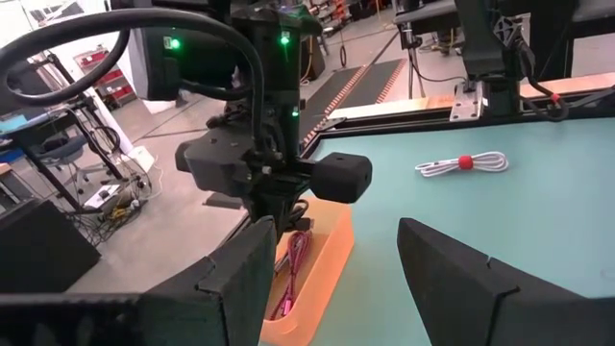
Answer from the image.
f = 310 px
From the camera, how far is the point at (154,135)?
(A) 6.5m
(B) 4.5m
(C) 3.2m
B
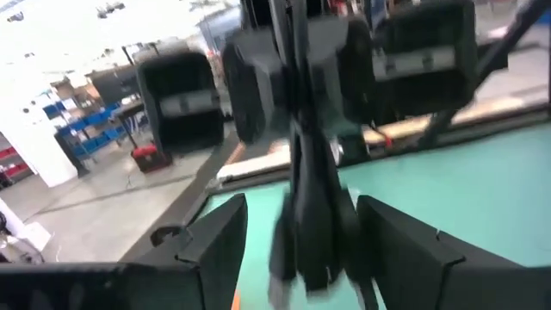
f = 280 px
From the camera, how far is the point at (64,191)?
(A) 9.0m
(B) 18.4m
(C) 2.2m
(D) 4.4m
D
